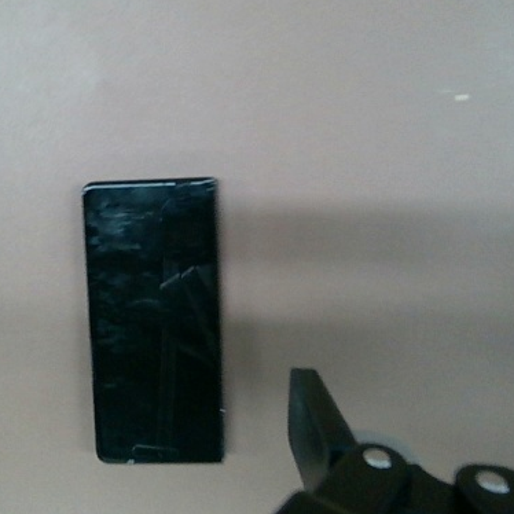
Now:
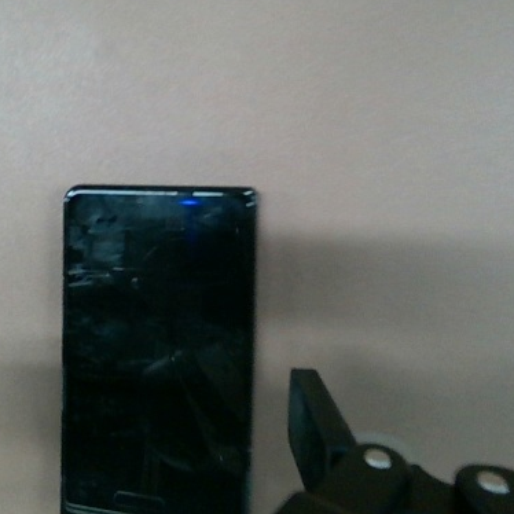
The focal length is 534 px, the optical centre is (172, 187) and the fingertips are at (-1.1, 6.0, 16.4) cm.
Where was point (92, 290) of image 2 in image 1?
[106, 254]
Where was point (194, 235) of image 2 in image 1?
[173, 213]
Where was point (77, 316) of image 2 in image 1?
[96, 273]
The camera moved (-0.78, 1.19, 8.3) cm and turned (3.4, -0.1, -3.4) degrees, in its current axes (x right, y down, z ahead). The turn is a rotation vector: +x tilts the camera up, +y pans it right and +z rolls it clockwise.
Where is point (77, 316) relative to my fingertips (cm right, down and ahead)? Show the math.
Match in image 1: (96, 273)
Lens distortion: small
Without the rotation = (96, 273) rotated by (-3.4, 0.1, 3.4) degrees = (90, 301)
Disparity in y = 301 − 316 = -15 px
Pixels from centre = 301 − 187 = 114 px
Depth = (focal length × move down − pixels from centre × move ahead) / disparity = (534 × 1.19 − 114 × 8.3) / (-15) = (635.46 − 946.2) / (-15) = -310.74 / (-15) = 20.7 cm
Right of the camera = (x − centre x) × depth / focal length = (77 − 172) × 20.7 / 534 = -3.7 cm
Down from the camera = (y − centre y) × depth / focal length = (316 − 187) × 20.7 / 534 = 5.0 cm
Offset = (right, down, depth) − fingertips = (-3.7, 5.0, 20.7) − (-1.1, 6.0, 16.4) = (-2.6, -1.0, 4.3) cm
Between the fingers? no
